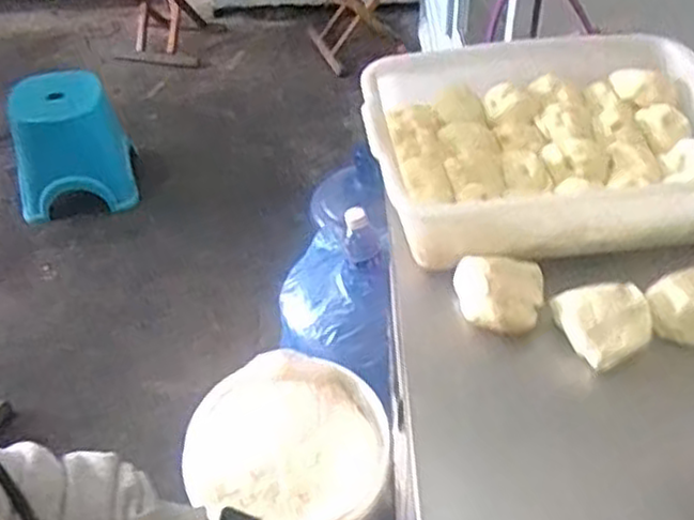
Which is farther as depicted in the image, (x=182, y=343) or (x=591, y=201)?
(x=182, y=343)

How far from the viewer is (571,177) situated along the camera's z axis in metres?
0.753

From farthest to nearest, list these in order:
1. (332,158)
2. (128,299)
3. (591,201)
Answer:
(332,158) → (128,299) → (591,201)

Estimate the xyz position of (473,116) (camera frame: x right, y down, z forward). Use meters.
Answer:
(0.134, -0.152, 0.848)

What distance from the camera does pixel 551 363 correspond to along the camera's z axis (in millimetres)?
716

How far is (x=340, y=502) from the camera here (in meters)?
1.067

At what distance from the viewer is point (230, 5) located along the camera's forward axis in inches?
107.79

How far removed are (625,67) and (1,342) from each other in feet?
4.862

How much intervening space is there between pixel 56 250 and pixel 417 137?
4.745ft

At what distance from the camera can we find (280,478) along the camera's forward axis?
42.68 inches

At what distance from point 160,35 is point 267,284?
1.360 metres

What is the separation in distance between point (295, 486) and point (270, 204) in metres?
1.059

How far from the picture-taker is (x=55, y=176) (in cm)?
203.3

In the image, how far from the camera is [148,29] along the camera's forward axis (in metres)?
2.778

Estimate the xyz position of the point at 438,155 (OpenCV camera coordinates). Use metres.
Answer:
(0.092, -0.104, 0.798)

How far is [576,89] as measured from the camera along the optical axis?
0.878 meters

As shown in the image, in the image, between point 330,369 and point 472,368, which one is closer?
point 472,368

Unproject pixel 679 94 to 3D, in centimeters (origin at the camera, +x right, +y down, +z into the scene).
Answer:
(35.8, -17.8, 86.4)

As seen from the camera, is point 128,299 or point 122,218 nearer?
point 128,299

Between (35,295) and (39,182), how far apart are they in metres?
0.350

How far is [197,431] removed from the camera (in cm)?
112.8

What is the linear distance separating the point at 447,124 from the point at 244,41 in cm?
211.9

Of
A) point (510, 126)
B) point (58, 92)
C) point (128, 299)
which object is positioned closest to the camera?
point (510, 126)
